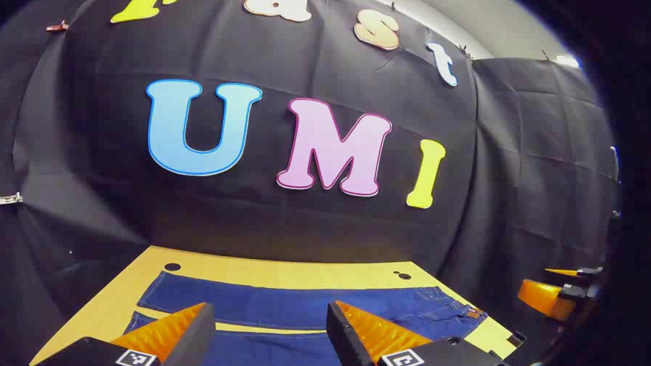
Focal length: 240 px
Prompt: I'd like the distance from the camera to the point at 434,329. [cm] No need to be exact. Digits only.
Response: 43

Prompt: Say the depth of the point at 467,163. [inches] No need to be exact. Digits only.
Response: 37

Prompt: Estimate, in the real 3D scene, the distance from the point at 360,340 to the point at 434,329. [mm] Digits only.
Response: 548

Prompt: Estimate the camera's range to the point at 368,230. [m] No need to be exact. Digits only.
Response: 0.85

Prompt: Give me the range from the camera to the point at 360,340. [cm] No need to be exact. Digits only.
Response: 9

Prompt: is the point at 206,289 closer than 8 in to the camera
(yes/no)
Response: no

